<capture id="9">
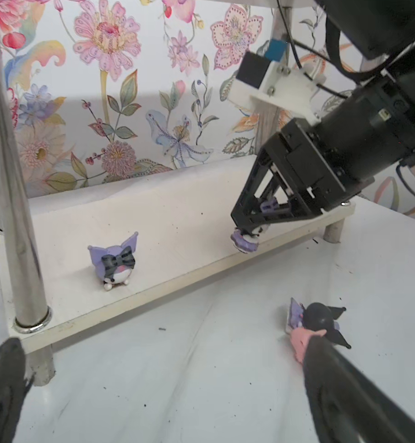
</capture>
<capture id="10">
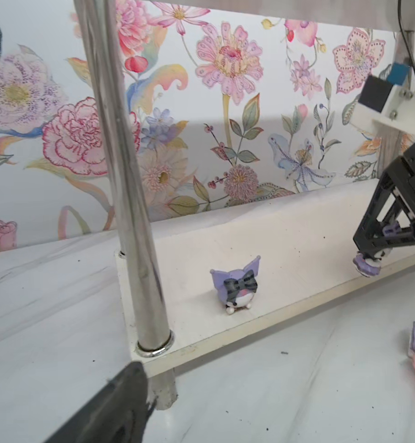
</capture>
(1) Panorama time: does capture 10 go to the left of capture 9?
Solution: yes
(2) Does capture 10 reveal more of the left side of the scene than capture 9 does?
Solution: yes
